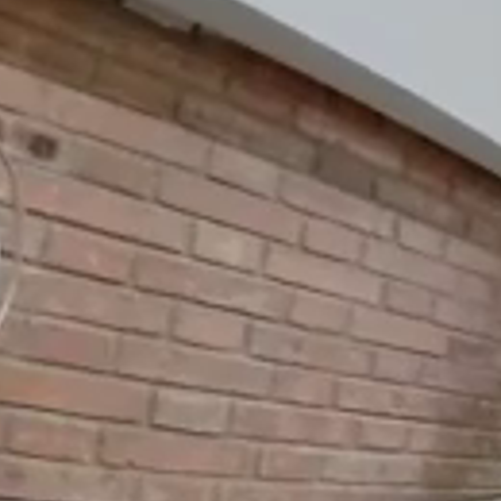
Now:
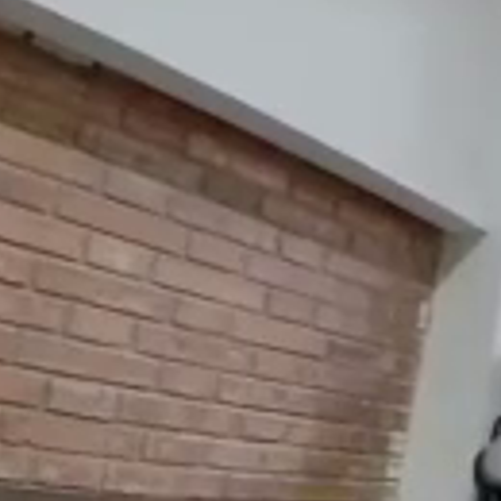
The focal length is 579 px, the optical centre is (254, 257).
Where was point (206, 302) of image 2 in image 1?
[322, 297]
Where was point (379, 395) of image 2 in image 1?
[498, 394]
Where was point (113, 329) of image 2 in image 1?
[224, 330]
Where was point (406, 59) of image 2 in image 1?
out of view
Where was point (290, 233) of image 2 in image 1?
[407, 217]
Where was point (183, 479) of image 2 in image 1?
[299, 497]
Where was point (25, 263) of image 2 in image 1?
[123, 258]
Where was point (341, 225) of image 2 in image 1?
[457, 208]
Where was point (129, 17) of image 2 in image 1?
out of view
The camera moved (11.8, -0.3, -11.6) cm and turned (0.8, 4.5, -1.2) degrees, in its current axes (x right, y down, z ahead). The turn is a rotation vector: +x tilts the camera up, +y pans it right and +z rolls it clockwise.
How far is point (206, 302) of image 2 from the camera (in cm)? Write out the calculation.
In image 1: (322, 297)
Lens distortion: small
Corrected for the turn = (322, 297) rotated by (-0.8, -4.5, 1.2) degrees = (275, 306)
Shift in x = 275 − 206 = 69 px
Pixels from centre = 275 − 254 = 21 px
Depth = (focal length × move right − pixels from centre × move ahead) / shift = (579 × 11.8 − 21 × (-11.6)) / 69 = (6832.2 − (-243.6)) / 69 = 7075.8 / 69 = 102.5 cm
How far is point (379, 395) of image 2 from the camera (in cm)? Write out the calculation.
In image 1: (498, 394)
Lens distortion: too large to triangulate
Estimated depth ≈ 124.9 cm
